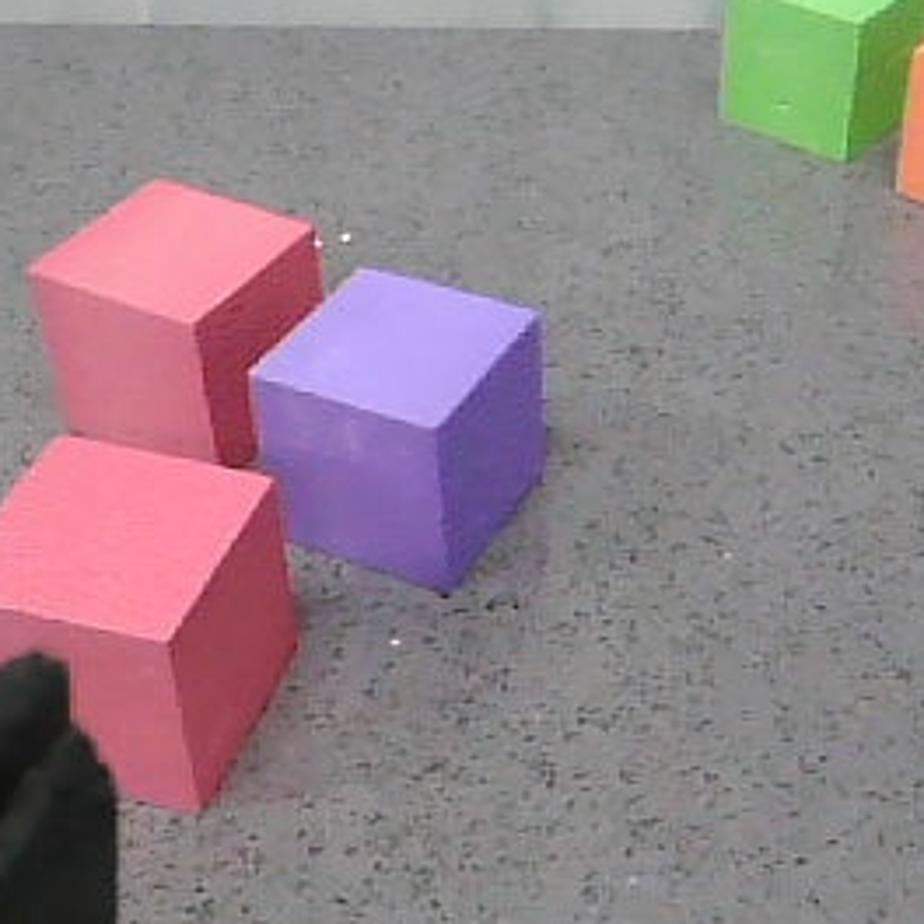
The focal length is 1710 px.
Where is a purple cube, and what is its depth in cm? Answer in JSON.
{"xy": [397, 411], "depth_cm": 45.3}
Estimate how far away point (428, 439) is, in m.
0.45
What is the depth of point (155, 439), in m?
0.52
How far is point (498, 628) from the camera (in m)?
0.47
